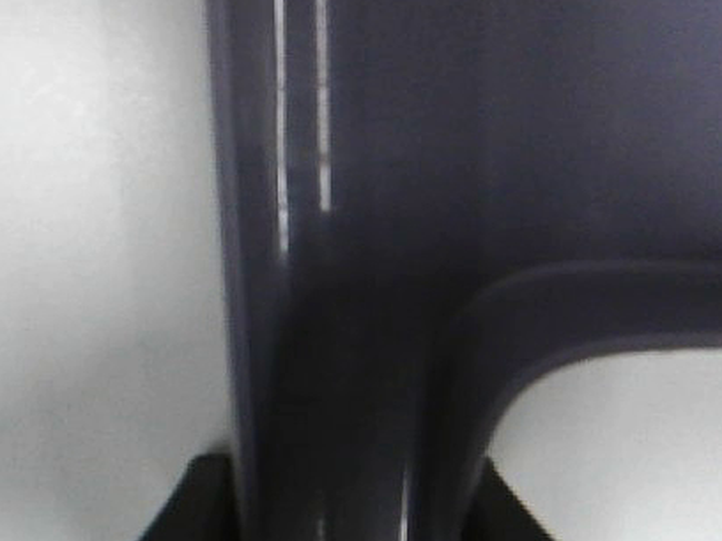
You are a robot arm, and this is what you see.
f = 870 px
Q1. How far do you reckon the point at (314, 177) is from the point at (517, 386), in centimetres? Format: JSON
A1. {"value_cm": 4.1}

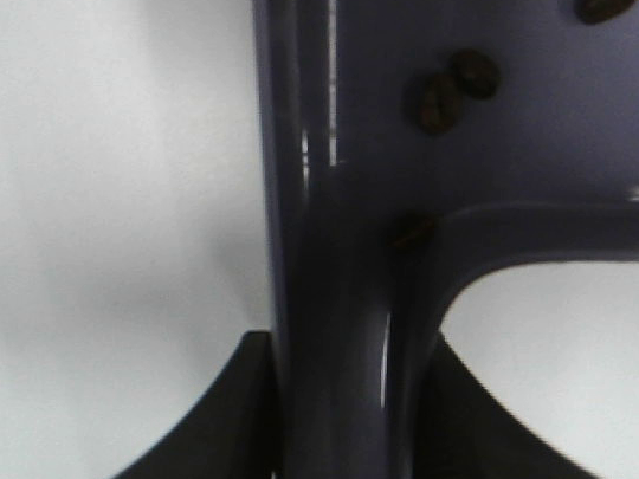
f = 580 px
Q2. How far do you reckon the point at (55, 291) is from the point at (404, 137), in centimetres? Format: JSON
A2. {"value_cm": 8.8}

